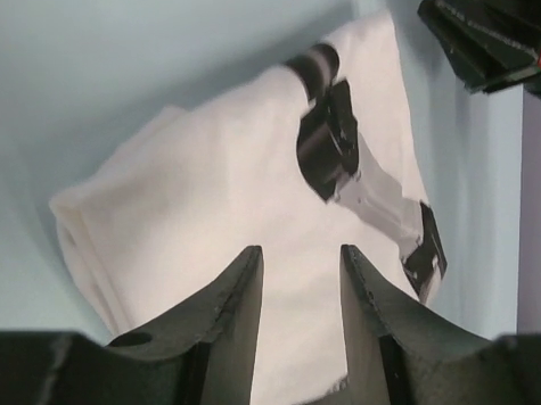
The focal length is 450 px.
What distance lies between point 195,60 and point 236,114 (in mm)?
31

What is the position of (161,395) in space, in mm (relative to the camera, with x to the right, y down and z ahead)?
(-12, 22, 51)

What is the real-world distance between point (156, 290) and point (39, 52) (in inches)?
3.69

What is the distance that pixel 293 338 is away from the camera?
9.46 inches

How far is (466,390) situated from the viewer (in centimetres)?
4.4

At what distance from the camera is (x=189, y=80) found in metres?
0.195

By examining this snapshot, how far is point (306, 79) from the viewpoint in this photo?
217 millimetres

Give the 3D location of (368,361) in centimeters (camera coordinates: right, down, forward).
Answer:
(2.0, 3.3, 9.1)

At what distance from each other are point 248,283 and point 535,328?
30.57 inches

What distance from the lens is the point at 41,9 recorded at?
0.498ft

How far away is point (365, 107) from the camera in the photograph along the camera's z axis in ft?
0.856

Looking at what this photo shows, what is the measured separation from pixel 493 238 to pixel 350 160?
15.16 inches

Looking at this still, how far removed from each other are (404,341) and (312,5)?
0.730 ft

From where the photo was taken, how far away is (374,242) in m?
0.287

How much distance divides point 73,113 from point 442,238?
1.185 ft

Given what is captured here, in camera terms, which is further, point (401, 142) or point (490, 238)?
point (490, 238)

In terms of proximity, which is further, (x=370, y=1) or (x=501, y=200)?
(x=501, y=200)

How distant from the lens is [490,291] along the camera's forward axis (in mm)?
569

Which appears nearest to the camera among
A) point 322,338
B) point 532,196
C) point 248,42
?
point 248,42

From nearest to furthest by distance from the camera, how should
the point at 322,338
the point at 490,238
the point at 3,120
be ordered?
the point at 3,120 → the point at 322,338 → the point at 490,238

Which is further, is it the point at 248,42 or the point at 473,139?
the point at 473,139

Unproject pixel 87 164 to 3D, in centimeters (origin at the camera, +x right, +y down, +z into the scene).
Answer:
(-6.7, -1.4, 16.8)

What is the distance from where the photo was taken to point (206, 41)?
0.198 meters
